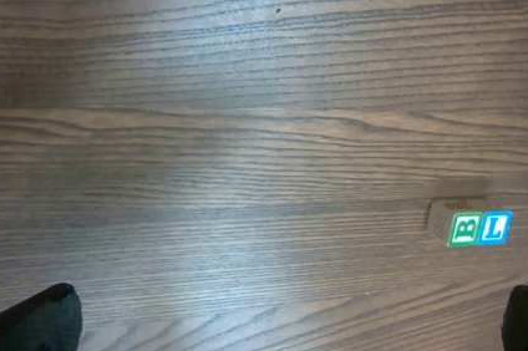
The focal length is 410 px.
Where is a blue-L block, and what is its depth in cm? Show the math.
Position in the image: (496, 229)
Edges: (491, 245), (499, 211)
Size in pixels = √((499 − 491)² + (245 − 211)²) = 35 px
Actual size ≈ 3.0 cm
Depth = focal length × actual size / size in pixels = 410 × 3.0 / 35 = 35.1 cm
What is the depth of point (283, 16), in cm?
26.8
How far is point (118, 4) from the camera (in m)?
0.237
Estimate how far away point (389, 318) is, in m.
0.375
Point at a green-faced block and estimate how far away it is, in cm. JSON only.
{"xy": [467, 220], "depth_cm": 32.6}
